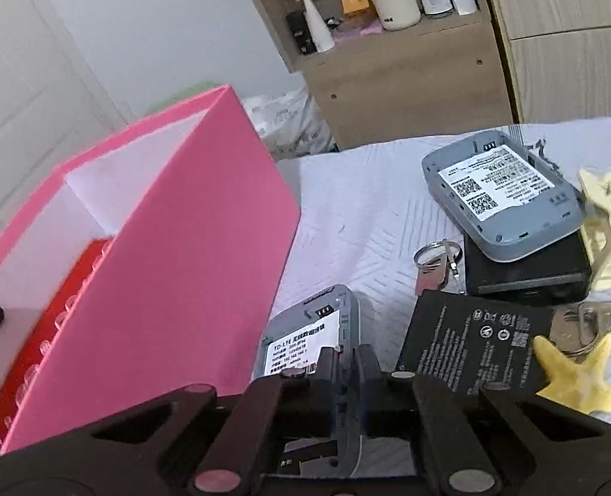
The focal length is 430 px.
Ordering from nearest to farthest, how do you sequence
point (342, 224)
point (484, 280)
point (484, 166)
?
1. point (484, 280)
2. point (484, 166)
3. point (342, 224)

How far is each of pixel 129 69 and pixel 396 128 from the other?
3.412 feet

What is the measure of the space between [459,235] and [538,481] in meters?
0.198

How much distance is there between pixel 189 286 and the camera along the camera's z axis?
0.189 metres

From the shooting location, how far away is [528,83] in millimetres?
799

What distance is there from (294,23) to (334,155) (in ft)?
2.510

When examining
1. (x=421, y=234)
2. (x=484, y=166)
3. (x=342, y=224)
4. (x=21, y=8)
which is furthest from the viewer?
(x=21, y=8)

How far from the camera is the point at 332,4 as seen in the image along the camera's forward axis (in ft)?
3.318

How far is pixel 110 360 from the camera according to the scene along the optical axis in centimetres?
14.1

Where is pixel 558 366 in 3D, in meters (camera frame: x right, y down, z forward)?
(0.097, 0.046, 0.142)

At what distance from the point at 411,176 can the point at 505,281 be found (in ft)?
0.433

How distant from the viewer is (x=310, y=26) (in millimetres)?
935

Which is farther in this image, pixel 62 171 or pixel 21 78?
pixel 21 78

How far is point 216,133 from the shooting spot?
8.89 inches

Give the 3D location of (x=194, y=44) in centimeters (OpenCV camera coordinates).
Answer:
(-38.6, -68.7, 131.4)

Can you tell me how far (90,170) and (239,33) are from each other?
1.113m

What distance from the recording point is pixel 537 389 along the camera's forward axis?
5.63 inches

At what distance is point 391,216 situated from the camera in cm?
27.1

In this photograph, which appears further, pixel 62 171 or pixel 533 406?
pixel 62 171

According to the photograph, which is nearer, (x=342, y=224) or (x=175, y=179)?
(x=175, y=179)

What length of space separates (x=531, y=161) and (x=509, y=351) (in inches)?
4.47

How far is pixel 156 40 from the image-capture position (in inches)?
51.86

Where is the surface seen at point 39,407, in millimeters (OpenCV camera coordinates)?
(-85, 49, 111)
